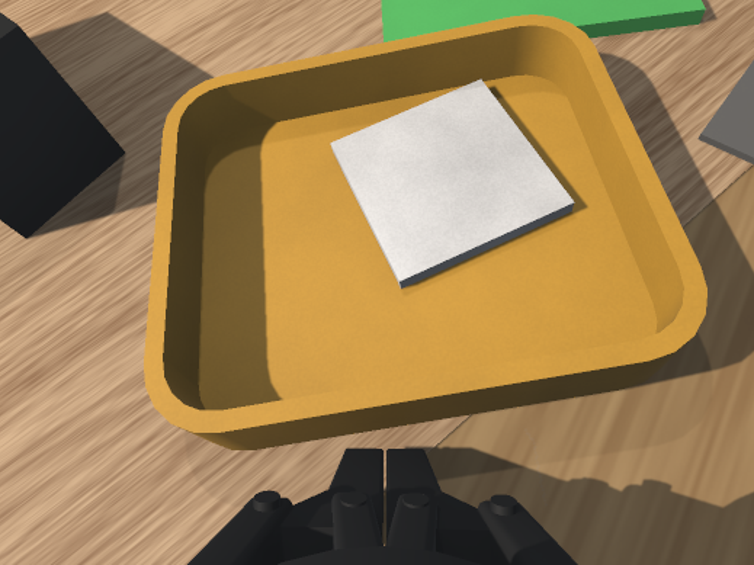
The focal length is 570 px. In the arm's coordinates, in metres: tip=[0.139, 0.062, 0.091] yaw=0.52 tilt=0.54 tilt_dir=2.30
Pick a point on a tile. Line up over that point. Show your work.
Tile: pixel (448, 182)
Spot straight below the gripper: (388, 496)
Gap right in the image ~ 0.018 m
Gap up in the image ~ 0.083 m
Image right, in the arm's axes = (cos(yaw), sin(yaw)) = (cos(0.52), sin(0.52)) = (0.868, 0.497)
Image up, in the arm's axes = (-sin(yaw), cos(yaw)) = (-0.497, 0.868)
Move = gap right * image right + gap up * image up = 0.018 * (0.868, 0.497) + 0.083 * (-0.497, 0.868) = (-0.026, 0.081) m
Goal = tip + move = (0.139, 0.062) + (-0.026, 0.081) = (0.113, 0.143) m
Distance to move = sqrt((-0.026)**2 + 0.081**2) = 0.085 m
Lined up to begin with (within 0.02 m)? 0.085 >= 0.02, so no
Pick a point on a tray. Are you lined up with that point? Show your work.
Tray: pixel (326, 289)
Spot straight below the gripper: (388, 496)
Gap right in the image ~ -0.018 m
Gap up in the image ~ 0.053 m
Image right, in the arm's axes = (cos(yaw), sin(yaw)) = (cos(0.52), sin(0.52)) = (0.868, 0.497)
Image up, in the arm's axes = (-sin(yaw), cos(yaw)) = (-0.497, 0.868)
Move = gap right * image right + gap up * image up = -0.018 * (0.868, 0.497) + 0.053 * (-0.497, 0.868) = (-0.042, 0.037) m
Goal = tip + move = (0.139, 0.062) + (-0.042, 0.037) = (0.097, 0.099) m
Distance to move = sqrt((-0.042)**2 + 0.037**2) = 0.056 m
Lined up (within 0.02 m)? 0.056 >= 0.02, so no
